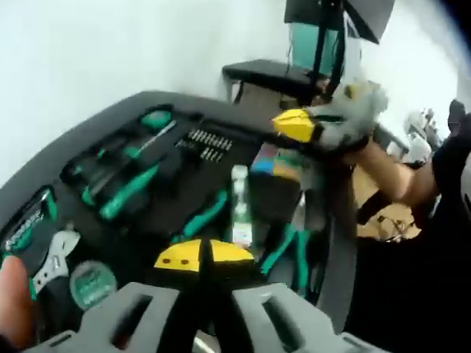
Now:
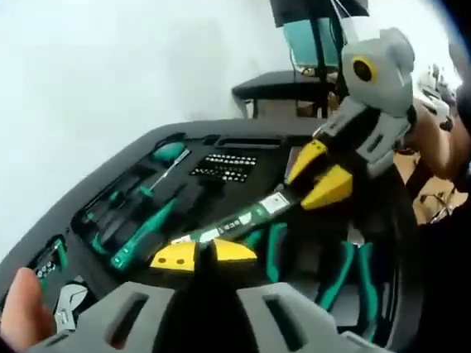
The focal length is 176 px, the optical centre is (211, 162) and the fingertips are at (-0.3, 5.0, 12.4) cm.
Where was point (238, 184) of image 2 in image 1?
[214, 163]
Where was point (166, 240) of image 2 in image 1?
[151, 198]
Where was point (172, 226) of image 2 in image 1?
[156, 188]
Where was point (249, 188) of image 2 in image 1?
[222, 168]
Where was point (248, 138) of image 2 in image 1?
[229, 124]
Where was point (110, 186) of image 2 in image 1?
[97, 143]
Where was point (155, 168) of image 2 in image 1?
[141, 132]
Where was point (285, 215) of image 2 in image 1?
[248, 196]
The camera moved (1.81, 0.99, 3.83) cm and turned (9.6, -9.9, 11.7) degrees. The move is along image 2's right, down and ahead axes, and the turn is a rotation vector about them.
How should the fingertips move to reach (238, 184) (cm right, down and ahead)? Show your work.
Match in image 1: (214, 163)
Lens distortion: too large to triangulate
Depth ≈ 19.5 cm
Right of the camera = (x − centre x) × depth / focal length = (238 − 211) × 19.5 / 176 = 3.0 cm
Down from the camera = (y − centre y) × depth / focal length = (184 − 162) × 19.5 / 176 = 2.4 cm
From the fingertips = (right, down, depth) − fingertips = (3.0, 2.4, 19.5) − (-0.3, 5.0, 12.4) = (3.3, -2.6, 7.1) cm
Is that point where the fingertips would close? no
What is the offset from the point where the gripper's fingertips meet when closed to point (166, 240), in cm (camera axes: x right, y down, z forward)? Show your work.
Match in image 1: (151, 198)
Lens distortion: small
Corrected for the turn = (151, 198) rotated by (-9.6, 9.9, -11.7) degrees = (192, 237)
Parallax in x = 192 − 166 = 26 px
Pixels from centre = 192 − 211 = -19 px
Depth = (focal length × move right − pixels from centre × move ahead) / parallax = (176 × 1.81 − (-19) × 3.83) / 26 = (318.56 − (-72.77)) / 26 = 391.33 / 26 = 15.1 cm
Right of the camera ≈ -4.2 cm
Down from the camera ≈ 7.3 cm
From the fingertips = (right, down, depth) − fingertips = (-4.2, 7.3, 15.1) − (-0.3, 5.0, 12.4) = (-3.9, 2.3, 2.7) cm
Is that point where the fingertips would close? no
